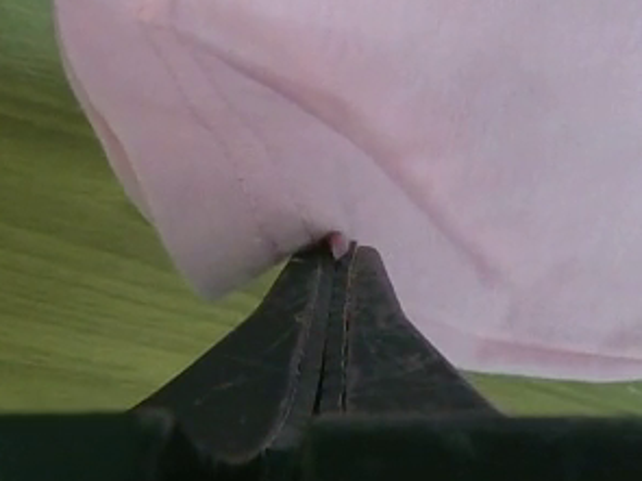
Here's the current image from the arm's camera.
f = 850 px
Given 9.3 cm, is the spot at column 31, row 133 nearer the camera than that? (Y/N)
N
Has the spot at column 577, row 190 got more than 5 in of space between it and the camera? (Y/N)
Y
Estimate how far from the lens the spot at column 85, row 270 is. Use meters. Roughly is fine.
~0.19 m
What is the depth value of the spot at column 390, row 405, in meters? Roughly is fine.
~0.08 m
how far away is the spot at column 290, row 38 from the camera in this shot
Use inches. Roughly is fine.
~6 in
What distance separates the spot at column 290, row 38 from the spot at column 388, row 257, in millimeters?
~54 mm
